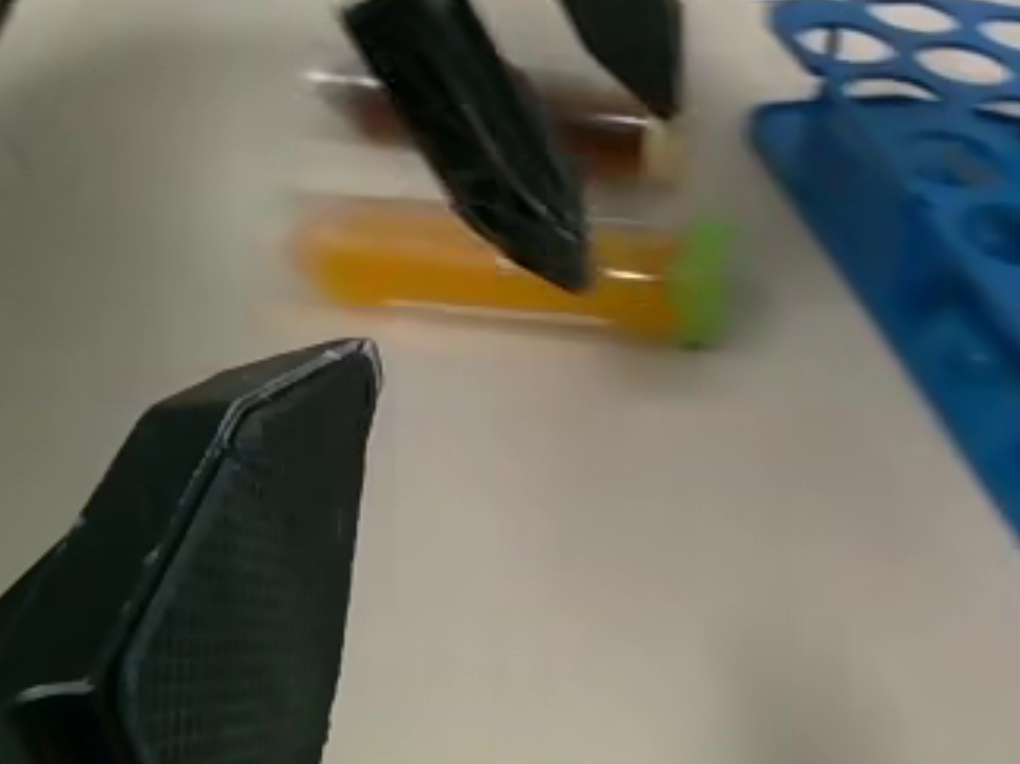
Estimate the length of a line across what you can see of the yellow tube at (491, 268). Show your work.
Real span: about 10.5 cm
Edge pixels: (293, 254), (725, 285)
Span in pixels = sqrt((725 - 293)^2 + (285 - 254)^2) = 433 px
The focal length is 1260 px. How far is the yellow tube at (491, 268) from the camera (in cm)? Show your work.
Distance = focal length * real span / span in pixels = 1260 * 10.5 / 433 = 30.6 cm
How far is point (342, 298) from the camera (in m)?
0.30
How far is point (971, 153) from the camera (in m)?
0.33
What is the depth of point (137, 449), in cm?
7.6
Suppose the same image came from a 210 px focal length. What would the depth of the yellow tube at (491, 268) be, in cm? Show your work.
Distance = focal length * real span / span in pixels = 210 * 10.5 / 433 = 5.1 cm
